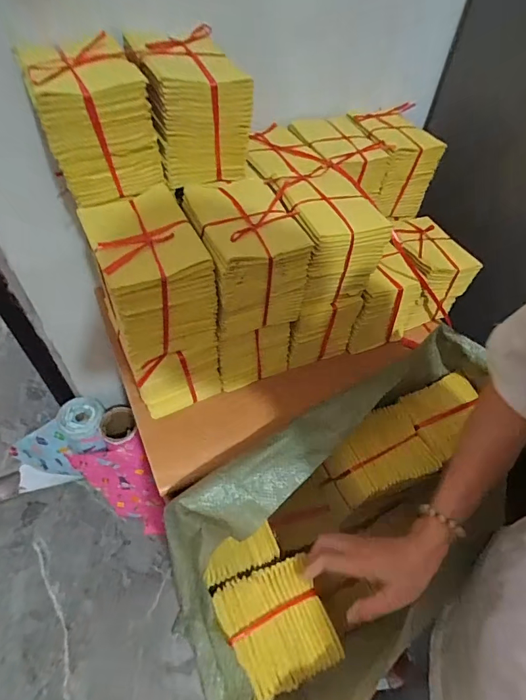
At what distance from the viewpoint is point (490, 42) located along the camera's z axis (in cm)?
78.5

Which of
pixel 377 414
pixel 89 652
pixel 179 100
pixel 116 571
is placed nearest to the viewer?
pixel 179 100

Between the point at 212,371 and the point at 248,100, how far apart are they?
37.1cm

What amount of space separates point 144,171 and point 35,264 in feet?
1.12

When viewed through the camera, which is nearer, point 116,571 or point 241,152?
point 241,152

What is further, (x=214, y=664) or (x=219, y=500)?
(x=219, y=500)

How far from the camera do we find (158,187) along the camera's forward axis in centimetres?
53.1

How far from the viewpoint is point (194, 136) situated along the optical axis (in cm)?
52.3

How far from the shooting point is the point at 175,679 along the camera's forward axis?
1015 millimetres

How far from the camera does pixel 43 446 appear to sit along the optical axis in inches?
47.00

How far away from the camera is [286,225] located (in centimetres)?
51.8

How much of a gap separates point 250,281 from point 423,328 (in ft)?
1.37

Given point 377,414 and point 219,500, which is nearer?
point 219,500

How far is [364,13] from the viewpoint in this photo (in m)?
0.45

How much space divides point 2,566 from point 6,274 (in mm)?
922

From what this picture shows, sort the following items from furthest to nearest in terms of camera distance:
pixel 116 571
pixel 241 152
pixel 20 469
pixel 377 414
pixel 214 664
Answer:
pixel 20 469 → pixel 116 571 → pixel 377 414 → pixel 241 152 → pixel 214 664

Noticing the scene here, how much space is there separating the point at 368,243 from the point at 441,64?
47.5cm

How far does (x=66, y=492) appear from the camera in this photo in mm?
1311

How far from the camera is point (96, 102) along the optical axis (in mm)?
449

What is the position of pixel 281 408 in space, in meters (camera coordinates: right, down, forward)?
(0.030, 0.095, 0.657)

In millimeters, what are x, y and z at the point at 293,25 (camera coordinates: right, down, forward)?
(42, -443, 555)

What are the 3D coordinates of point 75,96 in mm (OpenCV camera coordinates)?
(-202, -273, 440)

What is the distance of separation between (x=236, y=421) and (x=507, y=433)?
37.8cm
